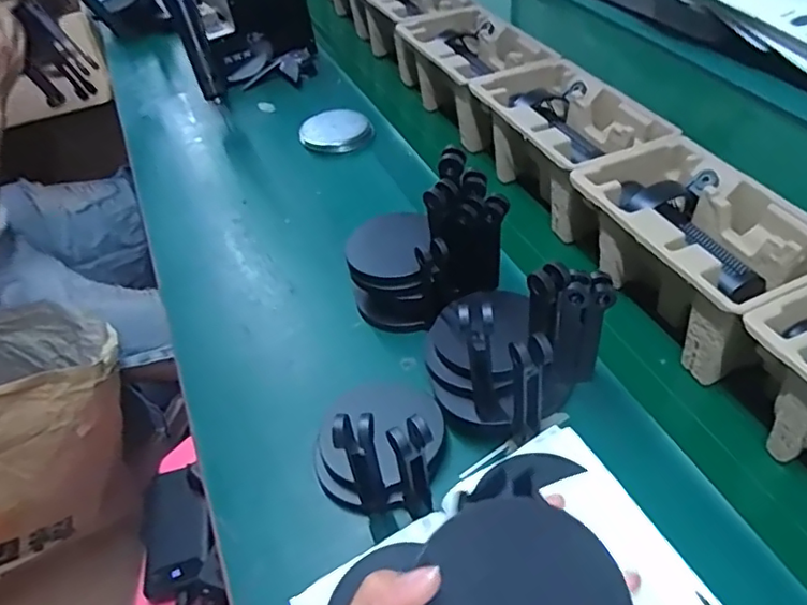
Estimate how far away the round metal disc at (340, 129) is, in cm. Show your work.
Edge pixels: (298, 132), (373, 132)
True span ≈ 10.6 cm
Span in the image = 373 - 298 = 75 px
Focal length ≈ 620 px
Depth = focal length * true span / span in the image = 620 * 10.6 / 75 = 87.6 cm
